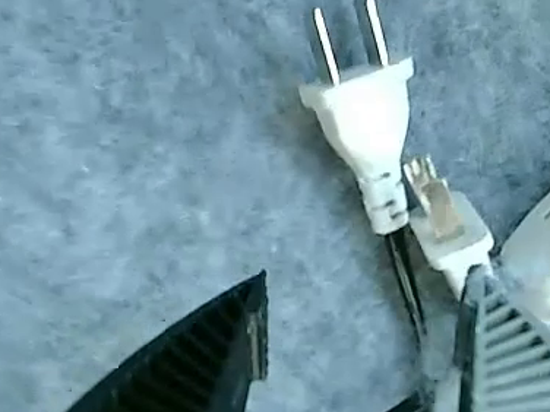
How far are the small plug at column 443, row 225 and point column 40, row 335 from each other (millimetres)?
roughly 99 millimetres
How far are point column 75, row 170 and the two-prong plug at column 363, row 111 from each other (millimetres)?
roughly 66 millimetres
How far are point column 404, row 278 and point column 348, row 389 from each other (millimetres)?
roughly 33 millimetres
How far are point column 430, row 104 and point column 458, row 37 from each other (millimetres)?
roughly 16 millimetres
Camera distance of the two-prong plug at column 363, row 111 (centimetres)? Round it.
roughly 14 centimetres
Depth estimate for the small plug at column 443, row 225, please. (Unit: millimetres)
roughly 153 millimetres
